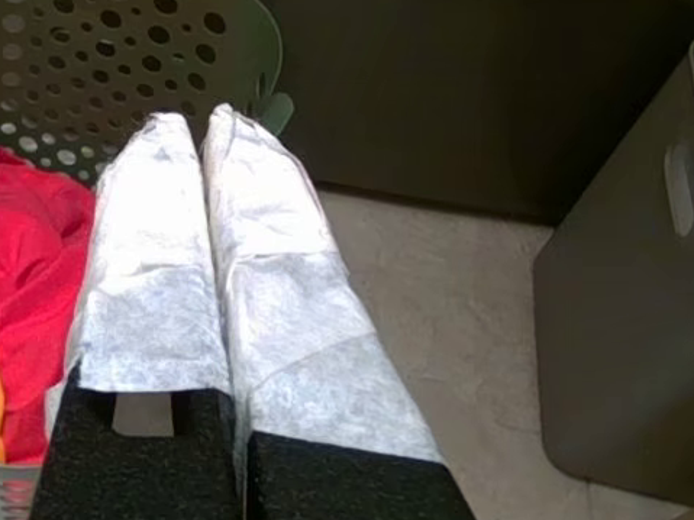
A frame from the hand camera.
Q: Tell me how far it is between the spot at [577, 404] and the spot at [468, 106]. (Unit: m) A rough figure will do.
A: It comes to 0.26 meters.
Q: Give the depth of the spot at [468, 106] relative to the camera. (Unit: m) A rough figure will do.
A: The spot at [468, 106] sits about 0.86 meters away.
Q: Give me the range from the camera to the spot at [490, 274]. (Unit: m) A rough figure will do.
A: It's roughly 0.98 meters from the lens.
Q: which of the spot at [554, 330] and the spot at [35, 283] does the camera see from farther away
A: Farther: the spot at [554, 330]
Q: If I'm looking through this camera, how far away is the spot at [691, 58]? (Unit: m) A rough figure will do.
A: Close to 0.75 meters.
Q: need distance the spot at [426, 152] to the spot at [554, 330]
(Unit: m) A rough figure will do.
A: They're about 0.19 meters apart.
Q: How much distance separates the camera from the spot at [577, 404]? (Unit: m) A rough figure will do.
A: It's 0.84 meters away.
